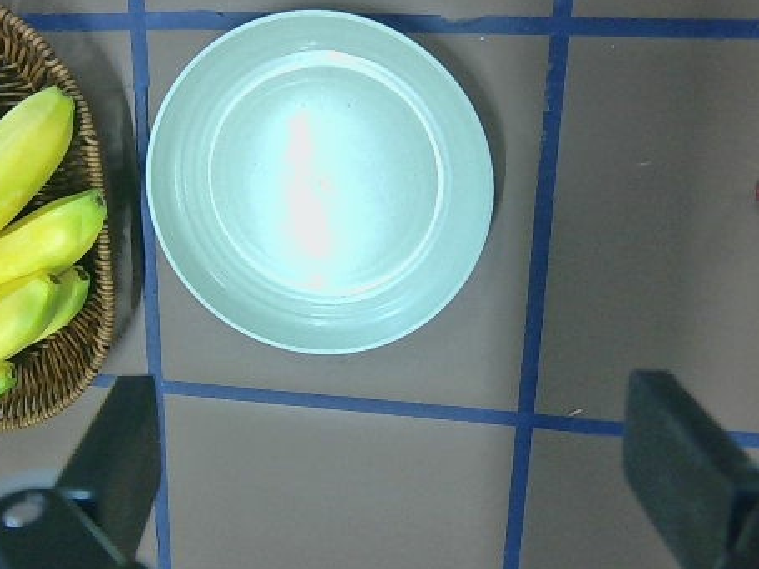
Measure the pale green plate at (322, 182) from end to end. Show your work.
Actual span ≈ 19.7 cm
Edge pixels: (151, 140), (491, 225)
Apparent span = √((491 − 151)² + (225 − 140)²) = 350 px
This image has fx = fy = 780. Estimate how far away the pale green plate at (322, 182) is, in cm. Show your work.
Distance = focal length × actual span / apparent span = 780 × 19.7 / 350 = 43.9 cm
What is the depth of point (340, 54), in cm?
42.7
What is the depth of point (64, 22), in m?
0.461
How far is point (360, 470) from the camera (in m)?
0.508
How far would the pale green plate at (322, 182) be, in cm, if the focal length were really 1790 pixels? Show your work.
Distance = focal length × actual span / apparent span = 1790 × 19.7 / 350 = 100.8 cm
